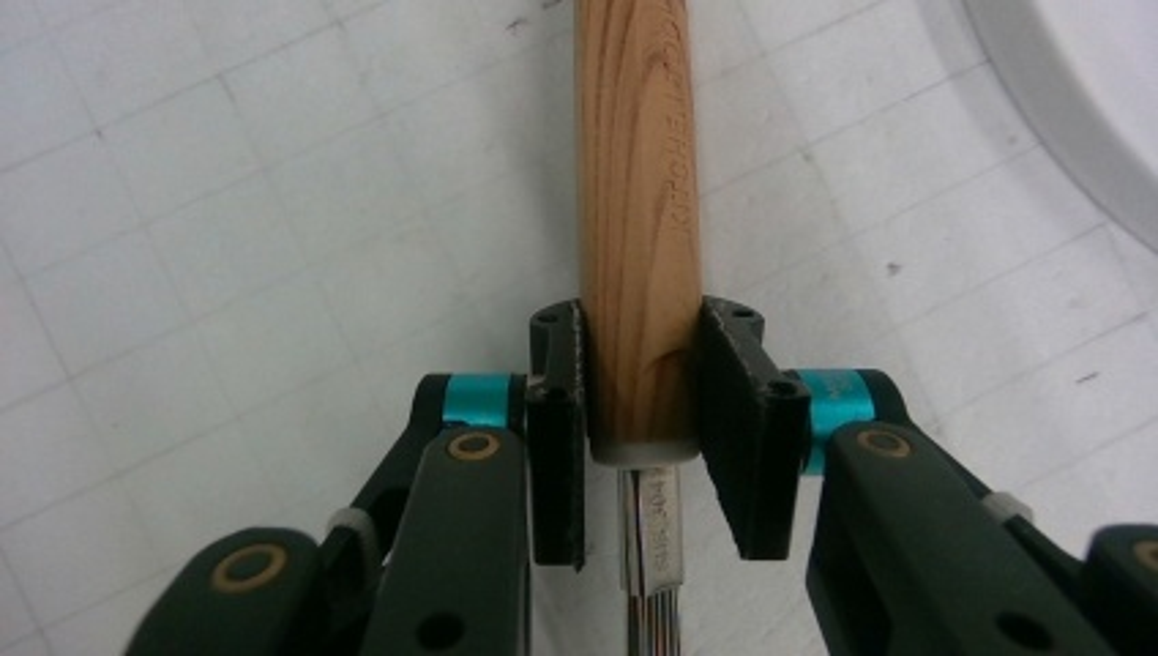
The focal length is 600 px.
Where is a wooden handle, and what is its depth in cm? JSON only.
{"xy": [637, 127], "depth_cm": 8.7}
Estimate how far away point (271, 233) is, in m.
0.11
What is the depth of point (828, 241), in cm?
11.1
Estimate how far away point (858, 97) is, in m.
0.11
